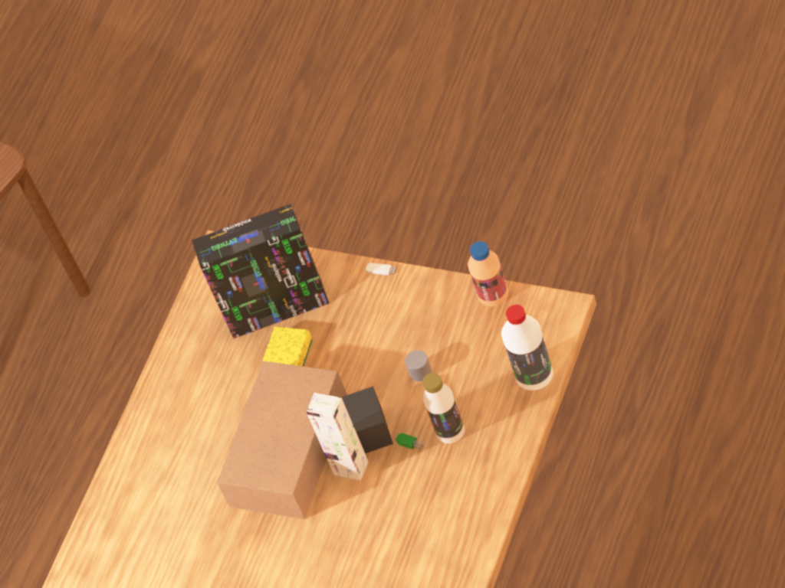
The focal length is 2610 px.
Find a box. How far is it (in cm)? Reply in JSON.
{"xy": [337, 436], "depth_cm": 402.1}
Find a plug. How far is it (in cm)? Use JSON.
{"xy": [409, 441], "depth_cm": 412.9}
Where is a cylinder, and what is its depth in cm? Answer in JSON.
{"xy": [418, 364], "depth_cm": 418.2}
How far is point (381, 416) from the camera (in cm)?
410.3
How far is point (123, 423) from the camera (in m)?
4.29
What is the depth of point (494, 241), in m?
5.44
